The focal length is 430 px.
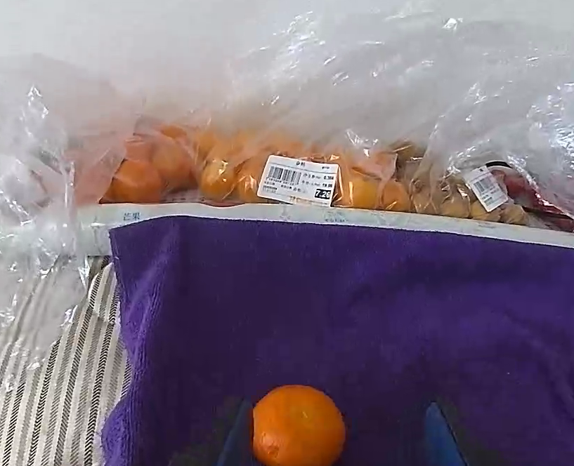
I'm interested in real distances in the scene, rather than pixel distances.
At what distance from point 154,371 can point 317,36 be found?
0.290 meters

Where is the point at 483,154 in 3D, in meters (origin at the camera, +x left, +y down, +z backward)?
(-0.160, -0.070, -0.329)

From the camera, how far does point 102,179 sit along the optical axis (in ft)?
0.892

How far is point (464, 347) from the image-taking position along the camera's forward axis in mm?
228

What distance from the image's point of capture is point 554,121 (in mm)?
332

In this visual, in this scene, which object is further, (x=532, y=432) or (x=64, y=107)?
(x=64, y=107)

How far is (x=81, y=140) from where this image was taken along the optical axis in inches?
10.55

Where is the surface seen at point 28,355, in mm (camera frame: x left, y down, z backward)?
(150, 63, -208)

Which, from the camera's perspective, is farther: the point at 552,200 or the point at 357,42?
the point at 357,42

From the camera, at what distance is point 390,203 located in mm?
313

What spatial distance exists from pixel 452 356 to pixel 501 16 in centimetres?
31.7

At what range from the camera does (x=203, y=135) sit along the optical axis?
1.153ft

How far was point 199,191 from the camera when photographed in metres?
0.332

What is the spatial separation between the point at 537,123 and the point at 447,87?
0.090 metres

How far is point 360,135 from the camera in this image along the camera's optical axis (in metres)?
0.351

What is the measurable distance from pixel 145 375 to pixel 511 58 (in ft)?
1.256

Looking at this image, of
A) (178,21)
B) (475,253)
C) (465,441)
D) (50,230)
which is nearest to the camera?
(465,441)

